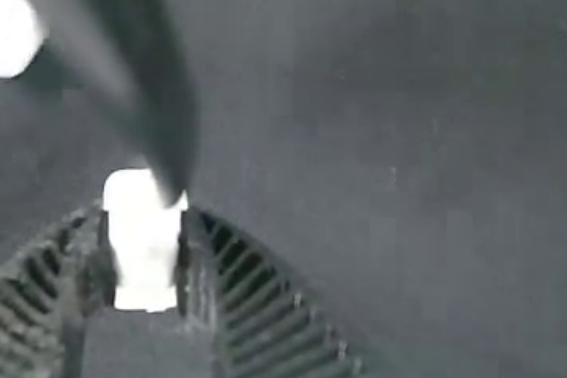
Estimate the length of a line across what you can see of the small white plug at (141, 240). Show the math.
True size ≈ 1.2 cm
Edge pixels: (109, 240), (178, 240)
Size in the image = 178 - 109 = 69 px
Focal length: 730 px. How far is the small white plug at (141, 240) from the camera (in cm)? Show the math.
Depth = focal length × true size / size in the image = 730 × 1.2 / 69 = 12.7 cm
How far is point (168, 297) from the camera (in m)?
0.13
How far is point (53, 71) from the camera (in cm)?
20.2
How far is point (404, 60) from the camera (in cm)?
20.1
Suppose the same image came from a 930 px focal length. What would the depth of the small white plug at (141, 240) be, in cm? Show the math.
Depth = focal length × true size / size in the image = 930 × 1.2 / 69 = 16.2 cm
